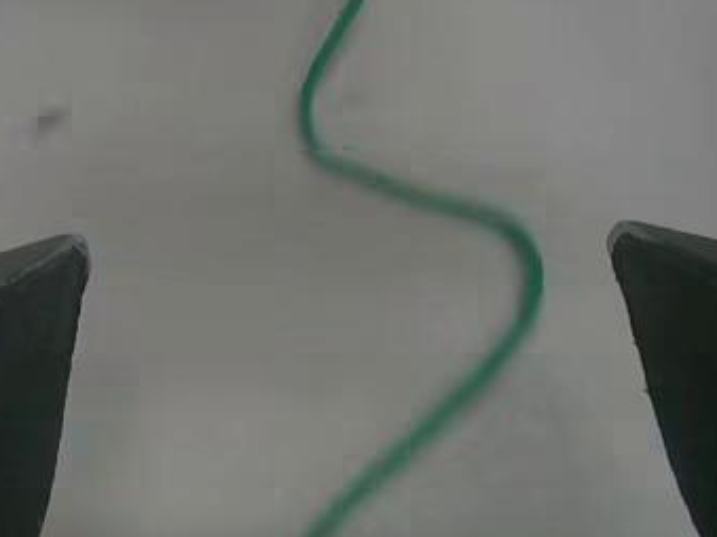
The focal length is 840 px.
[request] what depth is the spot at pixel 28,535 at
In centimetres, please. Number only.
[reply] 7.9
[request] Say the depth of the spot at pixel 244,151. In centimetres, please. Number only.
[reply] 16.0
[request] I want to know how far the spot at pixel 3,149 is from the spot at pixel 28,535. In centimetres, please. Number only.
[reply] 10.1
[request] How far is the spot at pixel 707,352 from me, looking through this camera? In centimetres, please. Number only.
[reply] 8.4
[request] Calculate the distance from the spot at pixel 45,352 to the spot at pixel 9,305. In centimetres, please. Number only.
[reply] 1.2
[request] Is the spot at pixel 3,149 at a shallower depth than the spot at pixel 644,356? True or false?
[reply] false
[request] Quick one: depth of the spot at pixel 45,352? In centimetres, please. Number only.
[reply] 8.5
